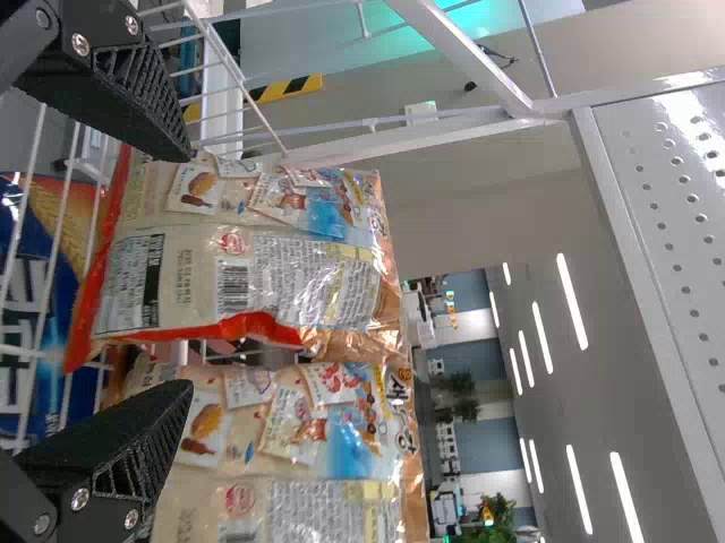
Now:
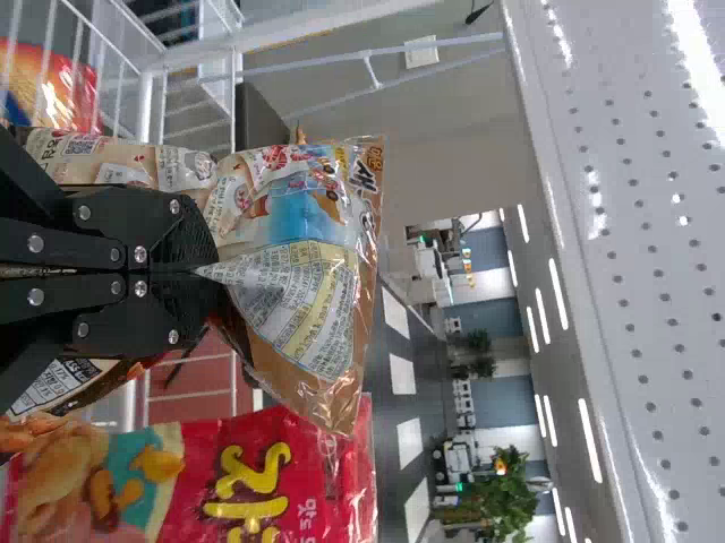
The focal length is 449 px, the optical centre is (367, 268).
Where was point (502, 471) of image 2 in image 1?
[490, 521]
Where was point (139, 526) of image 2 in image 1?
out of view
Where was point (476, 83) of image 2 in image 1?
[476, 149]
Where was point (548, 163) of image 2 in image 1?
[656, 334]
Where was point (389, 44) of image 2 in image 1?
[390, 111]
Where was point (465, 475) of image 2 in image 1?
[452, 527]
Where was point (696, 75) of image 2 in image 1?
out of view
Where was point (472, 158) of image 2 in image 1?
[471, 220]
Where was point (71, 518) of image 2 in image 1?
out of view
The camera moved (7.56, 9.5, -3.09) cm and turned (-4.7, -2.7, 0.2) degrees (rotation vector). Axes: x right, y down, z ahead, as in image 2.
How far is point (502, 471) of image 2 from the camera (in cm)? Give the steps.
Same point in image 1: (490, 521)
Lens distortion: small
Corrected for the turn = (490, 521) rotated by (4.7, 2.7, -0.2) degrees = (508, 477)
Shift in x = 508 − 502 = 6 px, too small to triangulate
Estimated depth ≈ 673.9 cm
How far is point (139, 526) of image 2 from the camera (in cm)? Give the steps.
Same point in image 1: out of view, so can't triangulate
Estimated depth ≈ 23.3 cm
